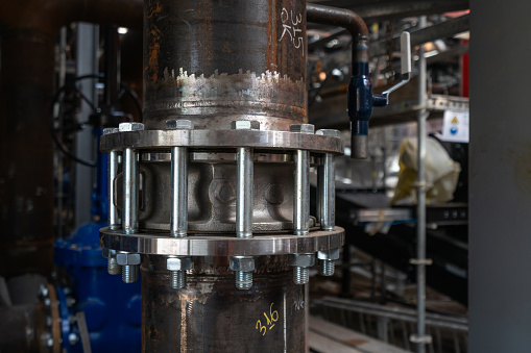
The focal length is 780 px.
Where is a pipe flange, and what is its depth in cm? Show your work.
Location: (221, 244)
Edges: (100, 242), (342, 244)
Span in pixels = √((342 − 100)² + (244 − 242)²) = 242 px
Real span ≈ 40.7 cm
Depth = focal length × real span ÷ span in pixels = 780 × 40.7 ÷ 242 = 131.2 cm
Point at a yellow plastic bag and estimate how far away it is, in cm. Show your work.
Location: (434, 173)
Edges: (396, 184), (457, 162)
Span in pixels = √((457 − 396)² + (184 − 162)²) = 65 px
Real span ≈ 31.9 cm
Depth = focal length × real span ÷ span in pixels = 780 × 31.9 ÷ 65 = 382.8 cm
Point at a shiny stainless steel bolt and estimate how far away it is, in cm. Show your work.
Location: (178, 202)
Edges: (178, 287), (180, 119)
Span in pixels = √((180 − 178)² + (287 − 119)²) = 168 px
Real span ≈ 28.5 cm
Depth = focal length × real span ÷ span in pixels = 780 × 28.5 ÷ 168 = 132.3 cm
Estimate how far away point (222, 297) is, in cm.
141.4
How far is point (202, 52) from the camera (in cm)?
140.1
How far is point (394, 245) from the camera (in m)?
4.192
